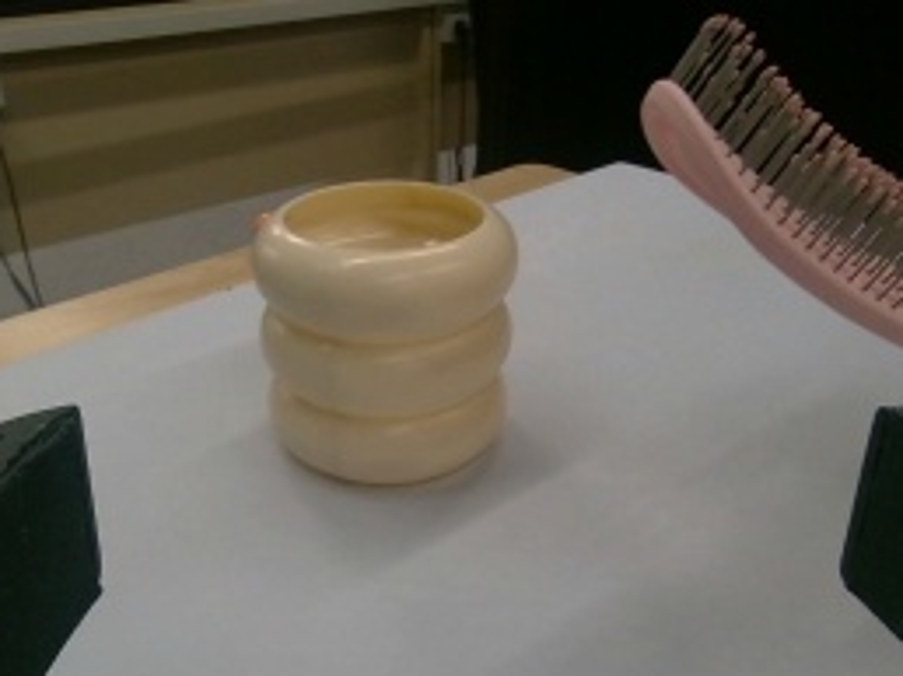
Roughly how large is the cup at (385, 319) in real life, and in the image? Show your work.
Real size ~ 12.9 cm
Edge pixels: (385, 183), (385, 485)
Apparent size = 485 - 183 = 302 px
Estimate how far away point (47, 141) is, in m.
1.423
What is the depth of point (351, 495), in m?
0.312
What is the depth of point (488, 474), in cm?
32.0
